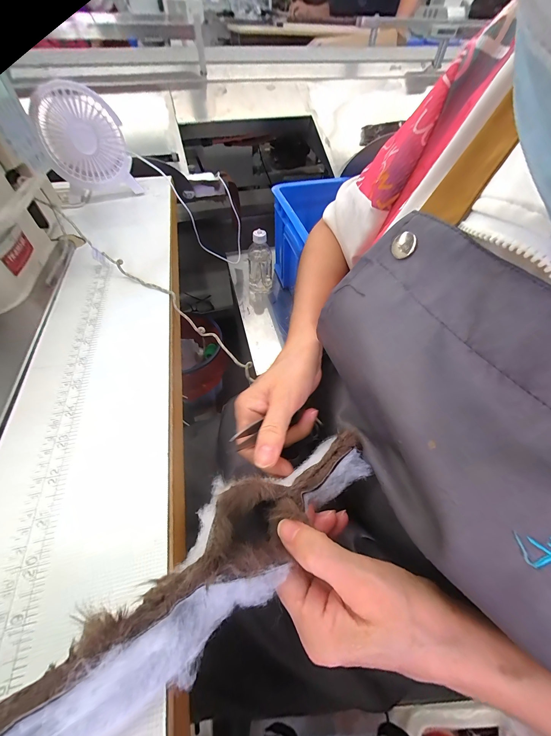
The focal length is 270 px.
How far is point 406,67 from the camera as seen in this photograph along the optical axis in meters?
0.863

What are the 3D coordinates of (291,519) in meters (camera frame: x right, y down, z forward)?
(0.010, 0.094, 0.169)

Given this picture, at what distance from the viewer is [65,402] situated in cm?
21.8

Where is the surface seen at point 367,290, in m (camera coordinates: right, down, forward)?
(0.060, -0.050, 0.177)

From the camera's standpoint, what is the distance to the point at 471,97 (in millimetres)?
168

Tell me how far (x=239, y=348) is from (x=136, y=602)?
35.10 inches

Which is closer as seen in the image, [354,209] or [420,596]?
[420,596]

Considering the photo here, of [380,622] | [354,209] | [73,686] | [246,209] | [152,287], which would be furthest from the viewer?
[246,209]

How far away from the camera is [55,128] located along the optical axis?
379 millimetres

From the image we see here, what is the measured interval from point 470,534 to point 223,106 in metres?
1.021

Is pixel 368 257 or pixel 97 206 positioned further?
pixel 97 206

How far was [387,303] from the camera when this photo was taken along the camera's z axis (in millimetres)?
164

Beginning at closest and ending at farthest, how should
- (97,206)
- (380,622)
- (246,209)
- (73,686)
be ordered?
(73,686), (380,622), (97,206), (246,209)

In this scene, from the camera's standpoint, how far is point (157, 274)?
1.888ft

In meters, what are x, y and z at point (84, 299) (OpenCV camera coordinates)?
(-0.205, -0.073, 0.291)

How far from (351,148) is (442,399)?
1.214 meters

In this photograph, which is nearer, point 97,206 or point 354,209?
point 354,209

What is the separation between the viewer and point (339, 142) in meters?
0.972

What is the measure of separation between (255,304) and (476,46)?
0.547 metres

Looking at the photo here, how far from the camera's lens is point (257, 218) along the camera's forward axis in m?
1.453

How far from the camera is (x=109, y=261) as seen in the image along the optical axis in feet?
1.047

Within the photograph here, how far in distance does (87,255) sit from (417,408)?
403 millimetres

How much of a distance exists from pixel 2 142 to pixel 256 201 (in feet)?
4.725
